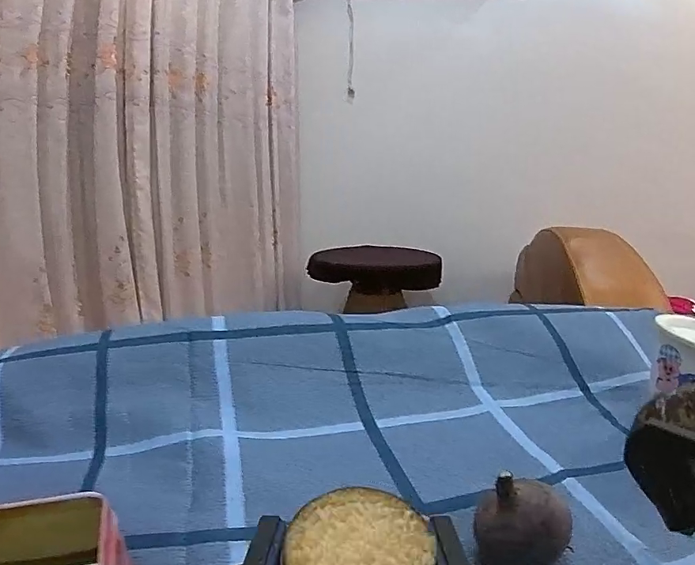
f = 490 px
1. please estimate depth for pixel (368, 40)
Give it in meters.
2.454 meters
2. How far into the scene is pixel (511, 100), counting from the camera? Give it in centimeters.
233.8 centimeters
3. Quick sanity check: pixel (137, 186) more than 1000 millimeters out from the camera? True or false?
true
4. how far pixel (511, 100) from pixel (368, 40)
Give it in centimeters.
81.9 centimeters
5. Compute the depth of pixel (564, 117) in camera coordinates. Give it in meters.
2.281 meters
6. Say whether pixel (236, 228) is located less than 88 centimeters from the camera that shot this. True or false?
false
